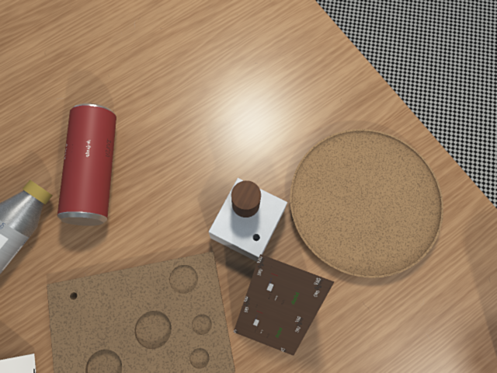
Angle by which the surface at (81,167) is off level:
4°
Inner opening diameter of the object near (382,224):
17.5 cm
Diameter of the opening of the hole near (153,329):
3.9 cm
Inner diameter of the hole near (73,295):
0.8 cm
